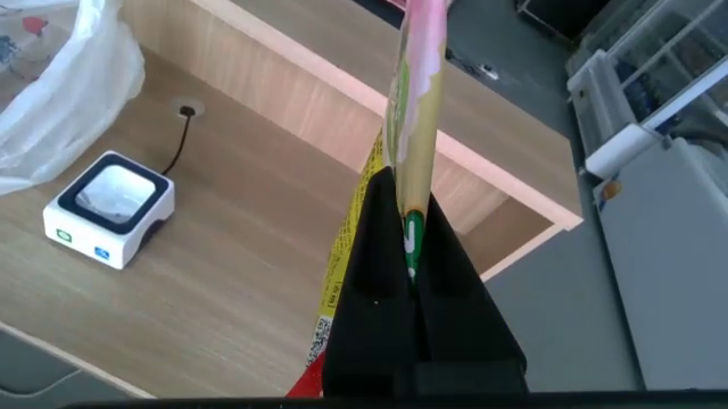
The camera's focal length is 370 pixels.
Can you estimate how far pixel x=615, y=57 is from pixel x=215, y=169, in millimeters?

3537 mm.

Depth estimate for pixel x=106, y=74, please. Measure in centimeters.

47.7 cm.

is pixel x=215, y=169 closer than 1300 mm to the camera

Yes.

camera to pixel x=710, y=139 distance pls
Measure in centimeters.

232.6 cm.

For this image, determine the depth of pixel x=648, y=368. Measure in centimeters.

183.5 cm.

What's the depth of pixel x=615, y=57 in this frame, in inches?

119.4 in.

